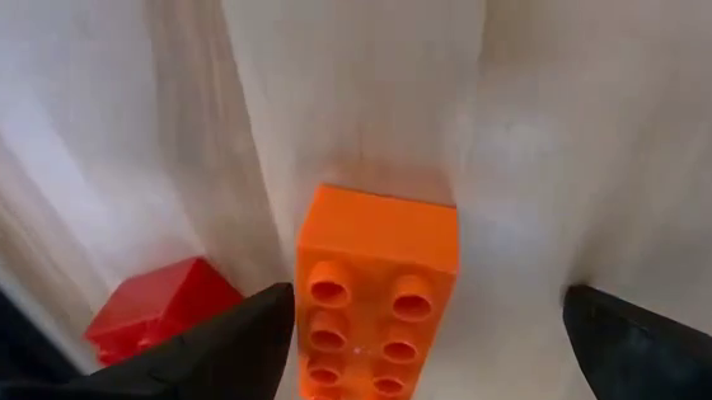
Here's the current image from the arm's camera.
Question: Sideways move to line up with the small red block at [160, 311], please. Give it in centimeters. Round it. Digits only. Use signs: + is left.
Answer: +6

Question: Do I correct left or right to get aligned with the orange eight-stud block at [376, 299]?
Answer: left

